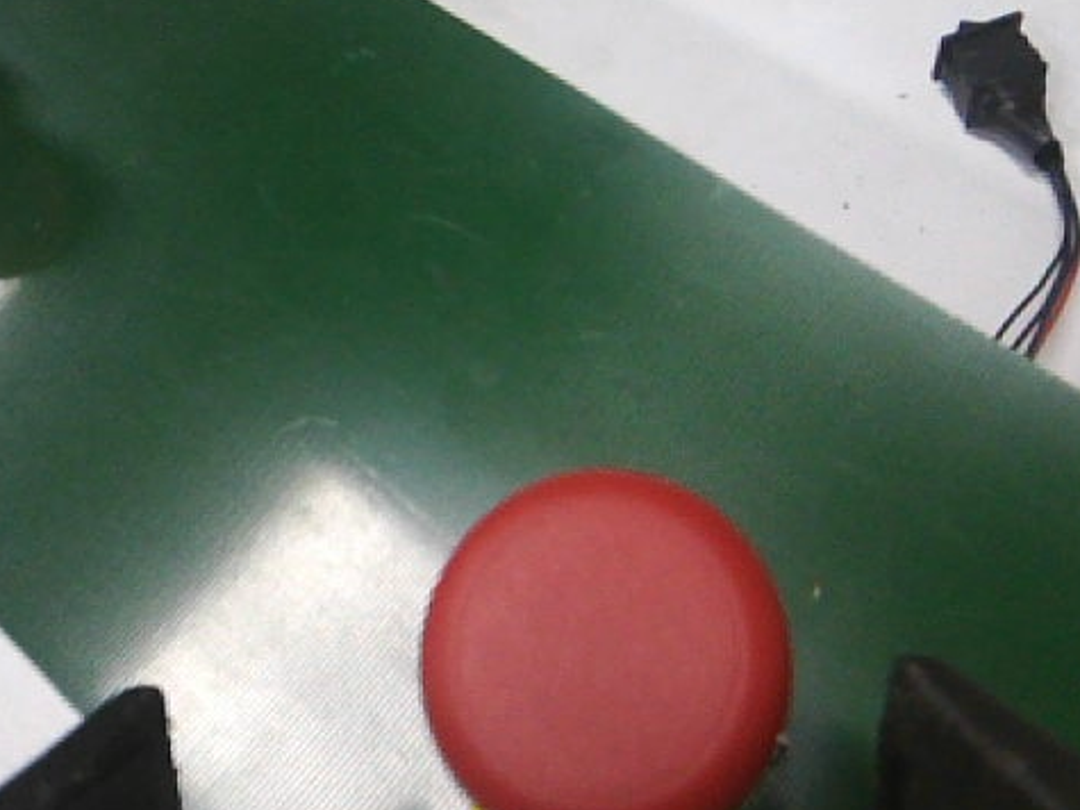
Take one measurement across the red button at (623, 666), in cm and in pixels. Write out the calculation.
Physical size ≈ 3.1 cm
Endpoints: (424, 666), (790, 666)
Size in pixels = 790 − 424 = 366 px
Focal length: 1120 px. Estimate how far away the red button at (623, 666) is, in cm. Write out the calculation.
Depth = focal length × physical size / size in pixels = 1120 × 3.1 / 366 = 9.5 cm
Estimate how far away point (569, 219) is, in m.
0.21
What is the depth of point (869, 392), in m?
0.19
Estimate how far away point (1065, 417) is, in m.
0.19
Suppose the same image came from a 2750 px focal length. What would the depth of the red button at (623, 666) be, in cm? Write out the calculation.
Depth = focal length × physical size / size in pixels = 2750 × 3.1 / 366 = 23.3 cm
